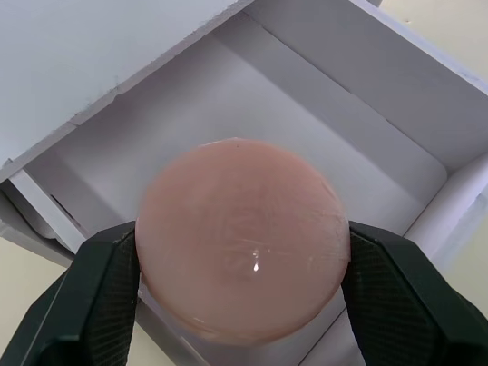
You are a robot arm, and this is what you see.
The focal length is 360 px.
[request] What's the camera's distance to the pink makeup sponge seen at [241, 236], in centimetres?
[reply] Roughly 8.6 cm
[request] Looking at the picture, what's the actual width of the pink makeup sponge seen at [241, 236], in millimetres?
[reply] Roughly 54 mm
